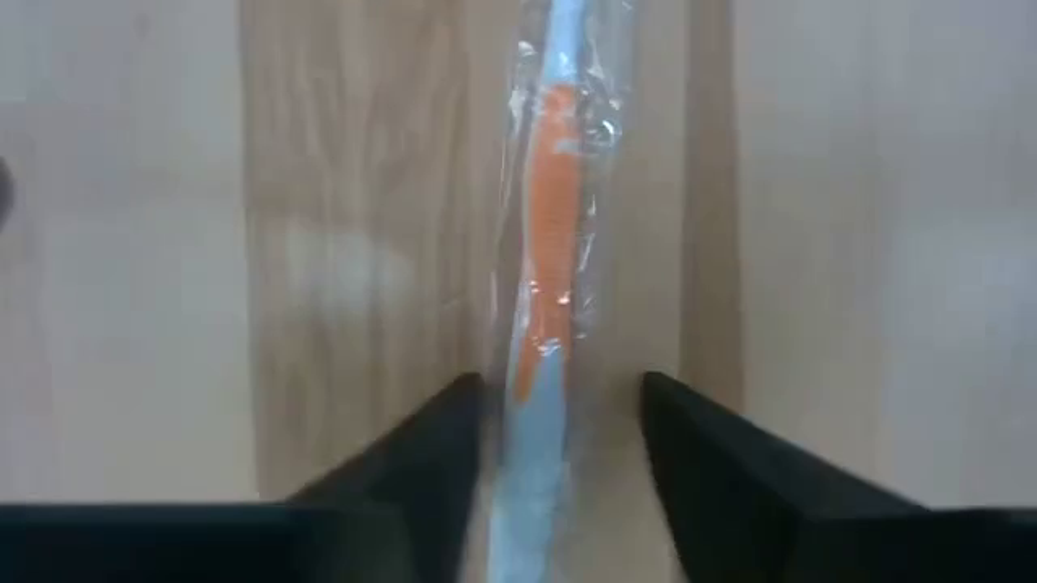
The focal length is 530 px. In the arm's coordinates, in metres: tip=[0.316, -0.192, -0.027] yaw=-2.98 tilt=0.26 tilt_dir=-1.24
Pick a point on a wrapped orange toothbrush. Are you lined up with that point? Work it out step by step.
Wrapped orange toothbrush: pixel (550, 242)
Spot straight below the gripper: (570, 388)
Offset right in the picture ≈ -0.005 m
Offset up in the picture ≈ 0.030 m
Picture right, in the arm's axes = (cos(yaw), sin(yaw)) = (cos(-2.98), sin(-2.98)) = (-0.987, -0.161)
Picture up, in the arm's axes = (-sin(yaw), cos(yaw)) = (0.161, -0.987)
Move = offset right · picture right + offset up · picture up = -0.005 · (-0.987, -0.161) + 0.030 · (0.161, -0.987) = (0.010, -0.029) m
New position = tip + move = (0.316, -0.192) + (0.010, -0.029) = (0.326, -0.221) m
Length of the move = √(0.010² + (-0.029)²) = 0.031 m
Lined up (within 0.02 m)? 0.031 ≥ 0.02, so no
